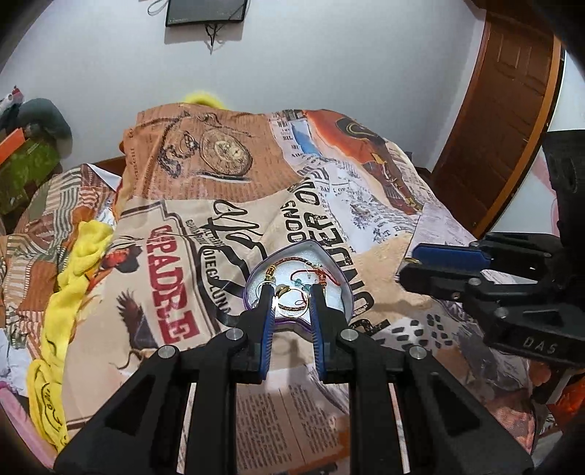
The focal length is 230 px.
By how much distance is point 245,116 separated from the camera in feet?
1.98

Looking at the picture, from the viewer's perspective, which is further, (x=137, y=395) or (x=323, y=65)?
(x=323, y=65)

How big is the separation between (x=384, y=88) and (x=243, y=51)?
98.1 cm

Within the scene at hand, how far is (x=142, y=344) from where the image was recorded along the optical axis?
0.15 metres

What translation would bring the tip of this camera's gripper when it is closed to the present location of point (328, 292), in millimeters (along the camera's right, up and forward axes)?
(34, -20, 81)

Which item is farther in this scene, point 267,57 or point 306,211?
point 267,57

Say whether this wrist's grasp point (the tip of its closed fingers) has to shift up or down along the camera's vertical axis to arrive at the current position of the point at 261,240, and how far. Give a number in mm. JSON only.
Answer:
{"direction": "up", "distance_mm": 29}

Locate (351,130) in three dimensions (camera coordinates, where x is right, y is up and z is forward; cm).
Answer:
(17.8, 32.2, 62.1)

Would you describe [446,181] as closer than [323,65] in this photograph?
No

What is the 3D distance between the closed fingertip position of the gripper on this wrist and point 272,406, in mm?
109

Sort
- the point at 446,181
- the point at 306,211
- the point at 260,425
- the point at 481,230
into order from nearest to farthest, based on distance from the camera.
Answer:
the point at 260,425 → the point at 306,211 → the point at 481,230 → the point at 446,181

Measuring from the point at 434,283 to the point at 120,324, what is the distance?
0.833 ft

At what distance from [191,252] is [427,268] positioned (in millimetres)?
223

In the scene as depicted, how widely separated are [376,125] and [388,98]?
242 millimetres

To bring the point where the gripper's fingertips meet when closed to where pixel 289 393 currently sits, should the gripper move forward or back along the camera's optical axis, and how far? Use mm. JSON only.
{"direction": "forward", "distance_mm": 27}

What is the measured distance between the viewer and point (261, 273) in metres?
0.21

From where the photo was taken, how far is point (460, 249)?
117mm

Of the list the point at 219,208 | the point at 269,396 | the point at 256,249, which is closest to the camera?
the point at 269,396

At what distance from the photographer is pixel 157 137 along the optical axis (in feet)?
1.19

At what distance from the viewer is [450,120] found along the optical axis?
4.938 feet

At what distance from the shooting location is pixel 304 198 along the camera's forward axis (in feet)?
1.07

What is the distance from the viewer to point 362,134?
611 millimetres

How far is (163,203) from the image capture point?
355mm

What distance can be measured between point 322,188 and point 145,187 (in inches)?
12.51

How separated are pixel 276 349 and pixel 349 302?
3.21 inches

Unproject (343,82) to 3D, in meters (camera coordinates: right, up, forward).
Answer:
(0.318, 0.976, 1.164)

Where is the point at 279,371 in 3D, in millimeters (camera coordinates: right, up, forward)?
(-12, -121, 173)
